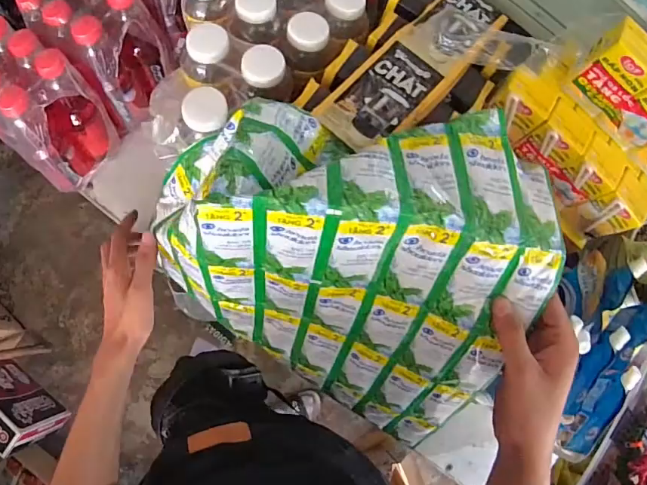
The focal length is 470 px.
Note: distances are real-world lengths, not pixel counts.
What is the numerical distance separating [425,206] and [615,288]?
12.93 inches

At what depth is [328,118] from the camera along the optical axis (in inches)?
15.65

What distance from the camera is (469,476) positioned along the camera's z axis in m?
0.561

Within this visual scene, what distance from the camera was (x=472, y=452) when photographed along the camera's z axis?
555 mm

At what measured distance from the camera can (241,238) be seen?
32.5cm

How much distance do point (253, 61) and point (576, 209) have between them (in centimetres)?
38.6

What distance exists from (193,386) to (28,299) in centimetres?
114.1

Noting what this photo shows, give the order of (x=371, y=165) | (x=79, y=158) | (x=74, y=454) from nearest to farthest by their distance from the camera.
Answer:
1. (x=371, y=165)
2. (x=74, y=454)
3. (x=79, y=158)

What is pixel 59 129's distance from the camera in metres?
0.444

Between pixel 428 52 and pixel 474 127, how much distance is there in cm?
12.4

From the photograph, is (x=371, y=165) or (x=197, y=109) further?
(x=197, y=109)

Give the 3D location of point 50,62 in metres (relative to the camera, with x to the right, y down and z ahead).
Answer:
(-0.257, -0.184, 0.374)

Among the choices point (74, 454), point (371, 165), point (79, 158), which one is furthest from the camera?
point (79, 158)

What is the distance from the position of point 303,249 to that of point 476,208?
0.414 ft

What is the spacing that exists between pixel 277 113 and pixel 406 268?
0.165 metres

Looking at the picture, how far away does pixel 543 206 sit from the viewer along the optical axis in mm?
332

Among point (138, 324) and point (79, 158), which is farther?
point (79, 158)

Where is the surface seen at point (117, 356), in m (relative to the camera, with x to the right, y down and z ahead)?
(-0.205, 0.115, 0.425)

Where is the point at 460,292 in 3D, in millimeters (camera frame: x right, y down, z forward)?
(107, 37, 347)

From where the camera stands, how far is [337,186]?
0.303 metres

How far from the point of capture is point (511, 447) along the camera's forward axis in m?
0.328

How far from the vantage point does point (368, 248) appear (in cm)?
32.8

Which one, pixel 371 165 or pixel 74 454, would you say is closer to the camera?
pixel 371 165
